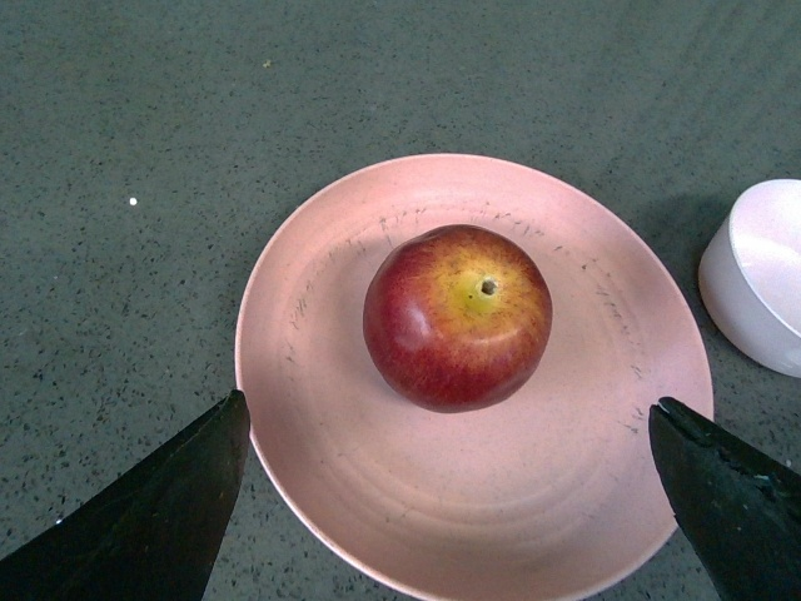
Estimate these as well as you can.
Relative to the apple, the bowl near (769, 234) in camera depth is farther.
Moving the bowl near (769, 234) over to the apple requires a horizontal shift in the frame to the left.
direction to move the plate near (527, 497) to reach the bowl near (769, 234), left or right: right
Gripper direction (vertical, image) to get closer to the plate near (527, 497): down.
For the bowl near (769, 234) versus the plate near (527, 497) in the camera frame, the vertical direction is up.
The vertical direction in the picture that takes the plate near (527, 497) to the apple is up.
